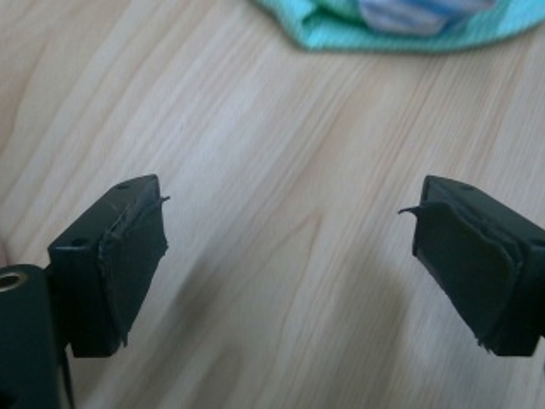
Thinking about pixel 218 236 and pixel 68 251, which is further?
pixel 218 236

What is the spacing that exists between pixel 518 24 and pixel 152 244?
0.16m

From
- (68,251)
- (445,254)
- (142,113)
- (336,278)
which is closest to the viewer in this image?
(68,251)

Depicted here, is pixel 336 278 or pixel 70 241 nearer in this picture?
pixel 70 241

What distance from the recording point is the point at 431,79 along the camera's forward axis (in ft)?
0.48

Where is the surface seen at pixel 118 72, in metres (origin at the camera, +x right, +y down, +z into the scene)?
(-0.062, -0.053, 0.146)

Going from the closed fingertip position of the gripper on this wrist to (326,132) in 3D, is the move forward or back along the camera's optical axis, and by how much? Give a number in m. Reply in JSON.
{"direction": "forward", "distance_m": 0.022}

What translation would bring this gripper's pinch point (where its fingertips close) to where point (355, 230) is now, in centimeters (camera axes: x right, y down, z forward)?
(1.9, 0.2, 0.7)

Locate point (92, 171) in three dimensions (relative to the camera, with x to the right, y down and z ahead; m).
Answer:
(-0.063, -0.012, 0.128)

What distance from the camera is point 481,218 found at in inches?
3.05

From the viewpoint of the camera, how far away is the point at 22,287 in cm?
6.3

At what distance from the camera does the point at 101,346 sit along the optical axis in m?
0.07

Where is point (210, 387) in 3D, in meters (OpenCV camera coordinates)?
(-0.017, 0.051, 0.102)

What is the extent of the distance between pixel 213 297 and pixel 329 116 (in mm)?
77

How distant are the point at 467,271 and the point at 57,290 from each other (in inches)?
3.29

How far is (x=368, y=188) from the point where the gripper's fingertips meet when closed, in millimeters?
31

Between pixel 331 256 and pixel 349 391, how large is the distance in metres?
0.04

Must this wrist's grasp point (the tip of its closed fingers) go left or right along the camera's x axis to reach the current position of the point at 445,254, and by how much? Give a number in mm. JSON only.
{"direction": "right", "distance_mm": 34}

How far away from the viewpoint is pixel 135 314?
81 millimetres

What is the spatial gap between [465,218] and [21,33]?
0.18 m

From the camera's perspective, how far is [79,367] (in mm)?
103

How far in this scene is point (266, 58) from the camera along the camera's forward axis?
0.489 ft

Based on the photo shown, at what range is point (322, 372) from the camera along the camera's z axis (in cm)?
10.4

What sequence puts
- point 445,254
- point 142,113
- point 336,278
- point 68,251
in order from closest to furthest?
point 68,251 → point 445,254 → point 336,278 → point 142,113

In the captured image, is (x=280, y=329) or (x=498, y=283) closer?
(x=498, y=283)

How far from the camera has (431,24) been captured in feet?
0.45

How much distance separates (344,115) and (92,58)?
0.10 m
